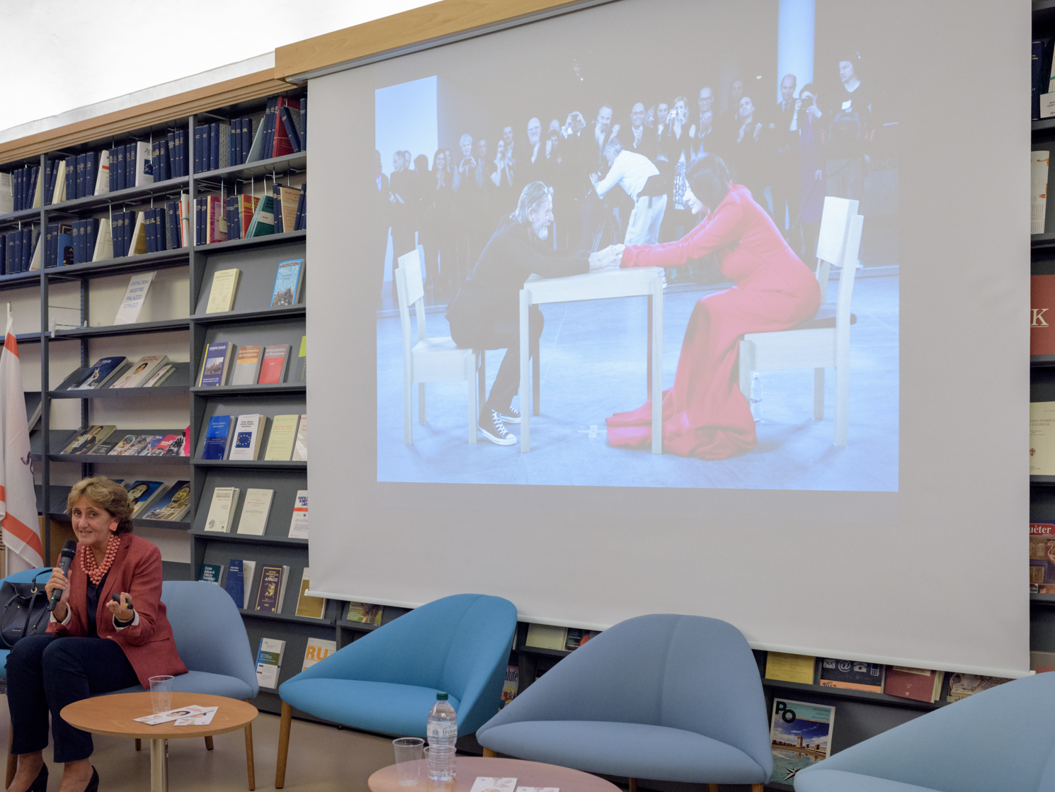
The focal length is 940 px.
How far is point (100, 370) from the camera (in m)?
5.40
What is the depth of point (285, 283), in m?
4.57
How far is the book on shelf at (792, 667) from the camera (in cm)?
321.1
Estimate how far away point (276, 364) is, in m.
4.62
